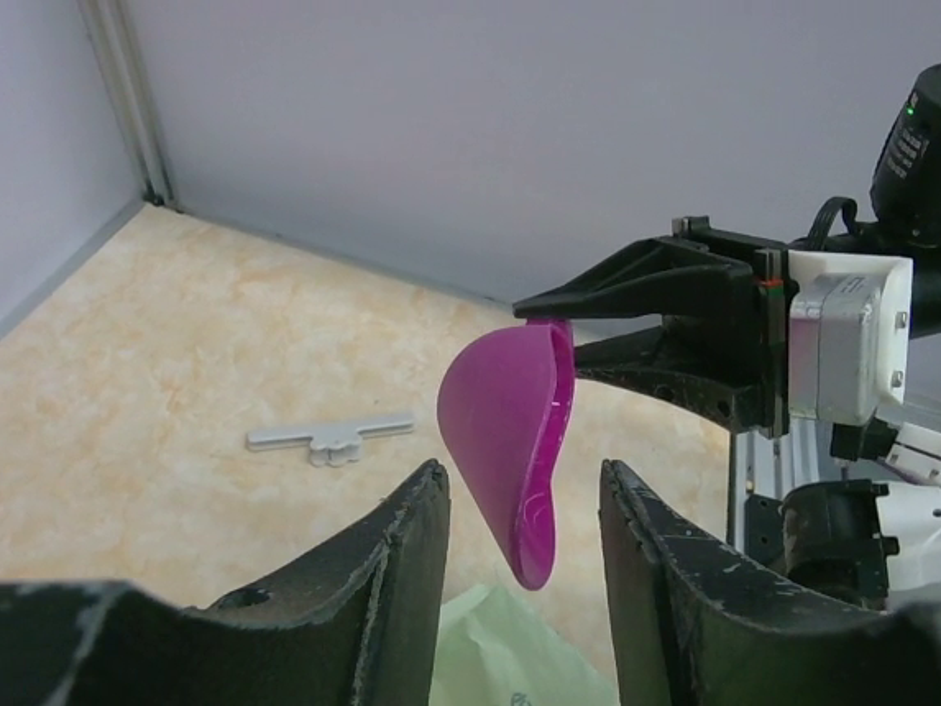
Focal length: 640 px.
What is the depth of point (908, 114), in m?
0.249
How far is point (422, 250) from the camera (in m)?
0.766
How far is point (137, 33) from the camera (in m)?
0.640
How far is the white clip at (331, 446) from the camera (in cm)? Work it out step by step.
Physical span ≈ 3.9 cm
Opposite edges: (329, 423), (333, 465)
Span in the image = √((333 - 329)² + (465 - 423)²) = 42 px
Depth = focal length × physical span / span in the image = 640 × 3.9 / 42 = 59.4 cm
